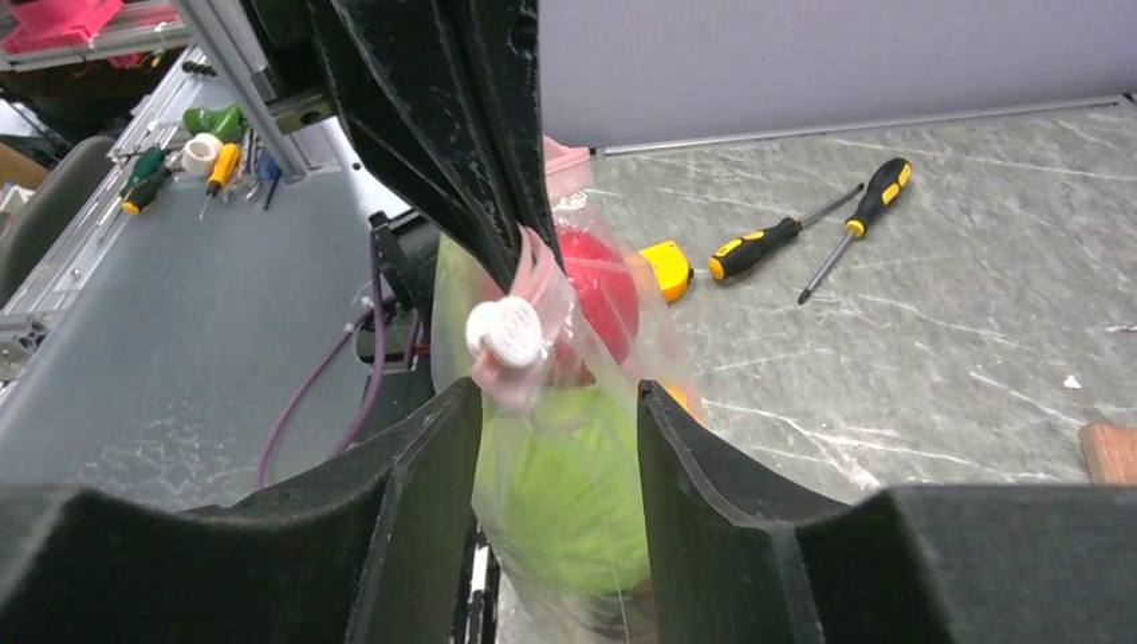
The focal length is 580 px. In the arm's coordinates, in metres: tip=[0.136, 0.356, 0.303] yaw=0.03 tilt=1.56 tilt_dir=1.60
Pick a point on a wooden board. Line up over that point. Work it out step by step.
Wooden board: at (1106, 439)
Where the gripper would land: (556, 392)
Gap right in the picture ~ 0.337 m
Gap up in the picture ~ 0.109 m, ignoring height (the point only appears below the landing spot because of the viewpoint)
Picture right, in the arm's axes = (cos(yaw), sin(yaw)) = (cos(0.03), sin(0.03)) = (1.000, 0.030)
Picture up, in the arm's axes = (-sin(yaw), cos(yaw)) = (-0.030, 1.000)
Move = gap right * picture right + gap up * picture up = 0.337 * (1.000, 0.030) + 0.109 * (-0.030, 1.000) = (0.334, 0.119) m
Target = tip + move = (0.136, 0.356) + (0.334, 0.119) = (0.470, 0.475) m
Distance to move = sqrt(0.334**2 + 0.119**2) = 0.355 m
Lined up before the move (within 0.02 m)? 0.355 >= 0.02, so no
